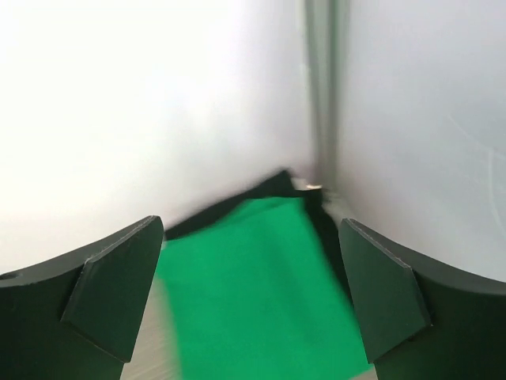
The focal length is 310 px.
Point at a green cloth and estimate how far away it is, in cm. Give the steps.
Position in the image: (261, 310)
Edges: (173, 320), (335, 280)
Size in pixels = √((335 - 173)² + (320 - 280)²) = 167 px
Physical size ≈ 18.9 cm
Distance from the camera = focal length · physical size / size in pixels = 310 · 18.9 / 167 = 35.1 cm
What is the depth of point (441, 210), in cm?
25.2
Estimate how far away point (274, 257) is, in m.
0.371
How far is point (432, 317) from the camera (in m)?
0.073
